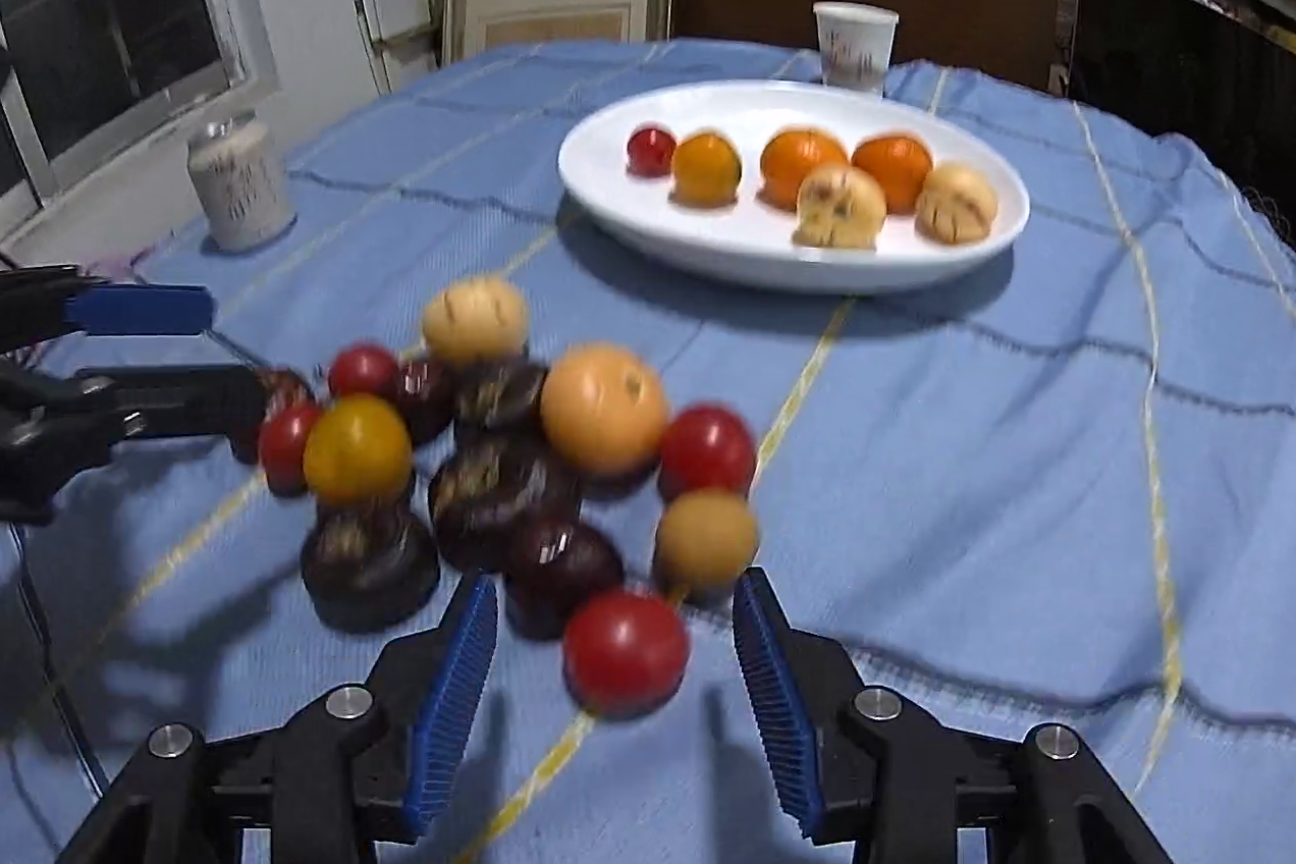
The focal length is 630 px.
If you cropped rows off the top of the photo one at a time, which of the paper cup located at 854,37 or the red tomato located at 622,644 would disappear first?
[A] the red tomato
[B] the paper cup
[B]

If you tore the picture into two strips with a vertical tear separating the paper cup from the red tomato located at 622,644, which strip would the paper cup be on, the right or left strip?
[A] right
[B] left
[A]

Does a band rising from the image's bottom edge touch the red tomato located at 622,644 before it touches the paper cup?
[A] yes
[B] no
[A]

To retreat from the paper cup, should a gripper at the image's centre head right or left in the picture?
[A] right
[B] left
[B]

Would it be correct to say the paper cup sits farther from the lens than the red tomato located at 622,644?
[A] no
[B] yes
[B]

